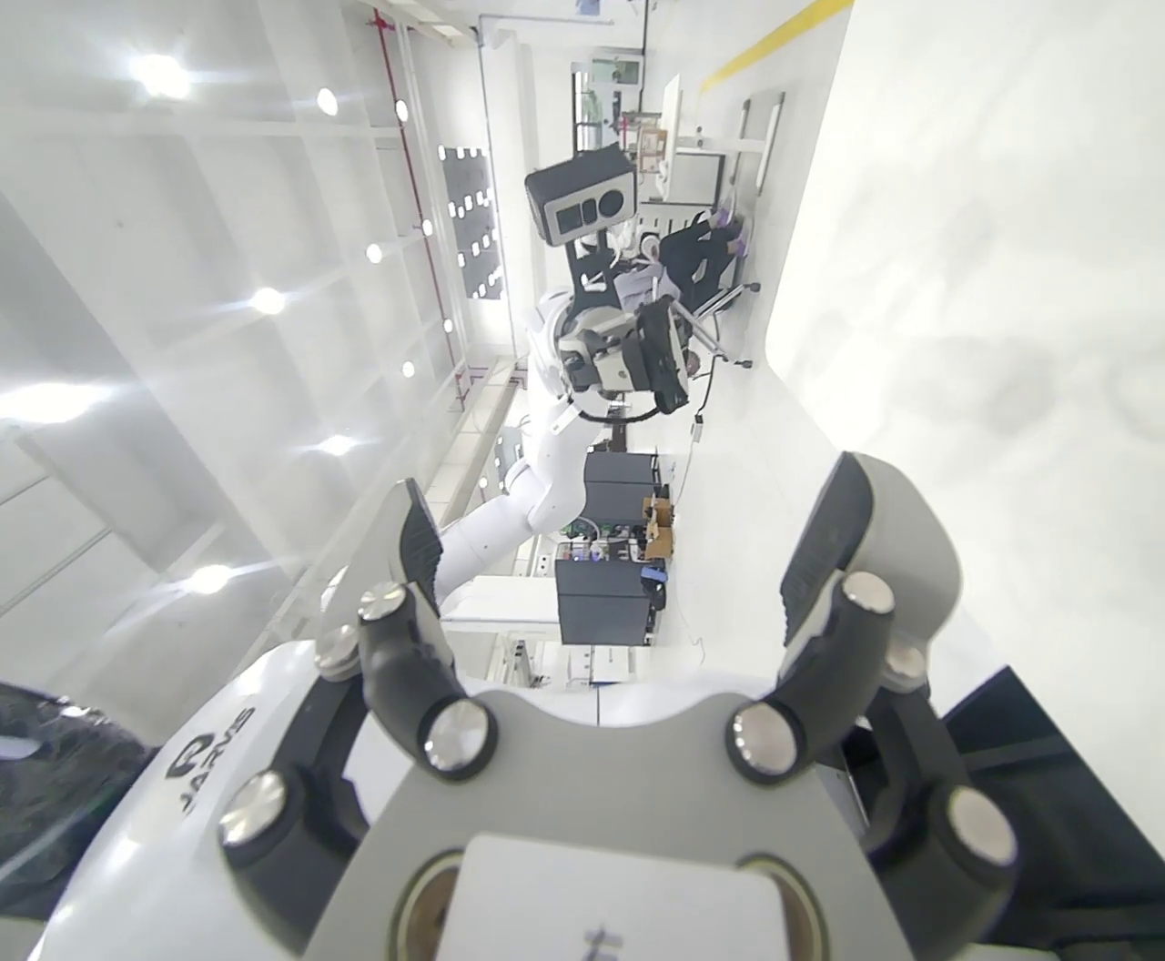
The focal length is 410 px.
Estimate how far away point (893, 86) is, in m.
0.382
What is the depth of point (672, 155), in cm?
238.6
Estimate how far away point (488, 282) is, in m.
7.099
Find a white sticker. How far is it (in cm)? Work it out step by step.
Pixel: (523, 899)
Endpoints: (453, 897), (779, 897)
Apparent size = 779 − 453 = 326 px
Real size ≈ 3.6 cm
Distance from the camera = focal length × real size / apparent size = 410 × 3.6 / 326 = 4.5 cm
